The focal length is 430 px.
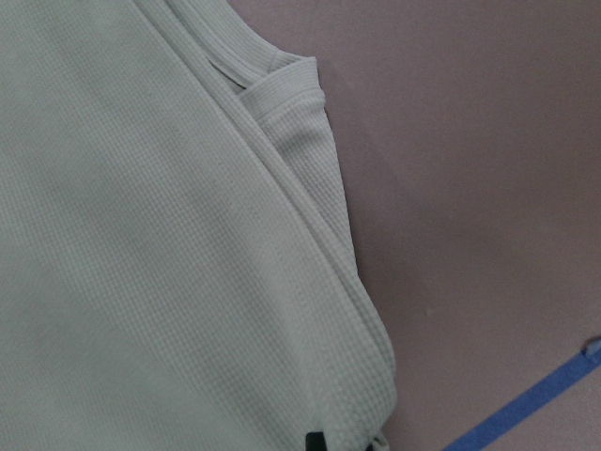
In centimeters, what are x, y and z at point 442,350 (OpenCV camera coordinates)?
(6.6, 5.9, 20.2)

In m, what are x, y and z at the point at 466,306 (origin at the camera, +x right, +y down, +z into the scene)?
(0.077, 0.039, 0.203)

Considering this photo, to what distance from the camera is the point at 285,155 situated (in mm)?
201

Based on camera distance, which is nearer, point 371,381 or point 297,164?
point 371,381

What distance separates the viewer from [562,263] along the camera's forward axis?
0.20 meters

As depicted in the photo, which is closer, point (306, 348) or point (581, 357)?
point (306, 348)

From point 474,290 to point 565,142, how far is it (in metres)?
0.08

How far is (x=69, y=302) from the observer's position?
0.19 meters

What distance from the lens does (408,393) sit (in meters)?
0.20

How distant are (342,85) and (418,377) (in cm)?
14.4

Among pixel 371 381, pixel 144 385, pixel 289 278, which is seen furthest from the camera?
pixel 144 385

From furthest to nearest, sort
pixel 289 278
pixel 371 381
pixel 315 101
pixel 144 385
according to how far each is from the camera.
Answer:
pixel 315 101 > pixel 144 385 > pixel 289 278 > pixel 371 381

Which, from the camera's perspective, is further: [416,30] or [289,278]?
[416,30]

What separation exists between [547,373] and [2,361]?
0.836 ft

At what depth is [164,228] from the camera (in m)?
0.19

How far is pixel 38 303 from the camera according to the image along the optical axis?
199 mm

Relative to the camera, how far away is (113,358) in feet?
0.62

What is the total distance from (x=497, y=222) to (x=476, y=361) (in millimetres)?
65

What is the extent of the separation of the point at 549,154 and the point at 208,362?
0.587 ft

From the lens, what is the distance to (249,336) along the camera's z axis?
0.574 feet

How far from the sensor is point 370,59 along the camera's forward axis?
0.21 metres

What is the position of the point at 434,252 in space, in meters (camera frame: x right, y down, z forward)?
(0.063, 0.013, 0.205)

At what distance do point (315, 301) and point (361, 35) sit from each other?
0.439 feet
